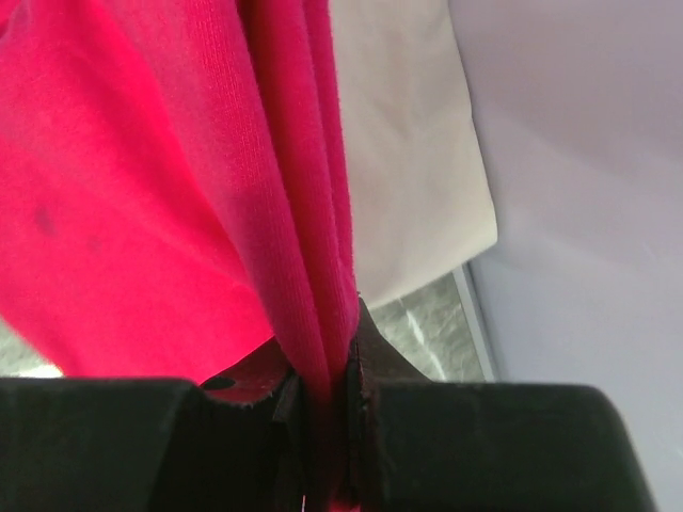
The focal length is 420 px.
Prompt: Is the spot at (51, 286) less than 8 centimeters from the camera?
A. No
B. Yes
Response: A

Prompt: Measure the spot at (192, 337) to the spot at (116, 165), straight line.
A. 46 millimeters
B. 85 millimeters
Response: B

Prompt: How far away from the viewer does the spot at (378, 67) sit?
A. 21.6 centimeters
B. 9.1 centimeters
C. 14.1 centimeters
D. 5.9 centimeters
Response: A

